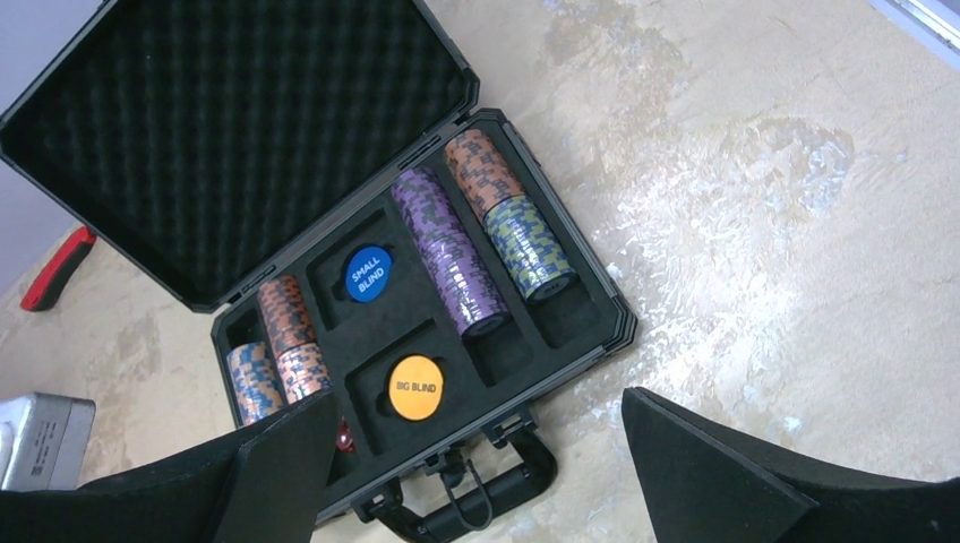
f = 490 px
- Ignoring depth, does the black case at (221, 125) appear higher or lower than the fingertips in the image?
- The black case at (221, 125) is higher in the image.
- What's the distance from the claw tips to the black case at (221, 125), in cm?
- The straight-line distance between the gripper tips and the black case at (221, 125) is 36.9 cm.
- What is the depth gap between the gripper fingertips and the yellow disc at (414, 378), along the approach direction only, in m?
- The remaining forward travel before the fingers are even with the yellow disc at (414, 378) is 0.144 m.
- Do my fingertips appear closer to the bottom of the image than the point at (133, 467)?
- No.
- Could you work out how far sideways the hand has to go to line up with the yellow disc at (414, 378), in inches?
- I need to move sideways to line up with the yellow disc at (414, 378), and the move is 2.1 in to the left.
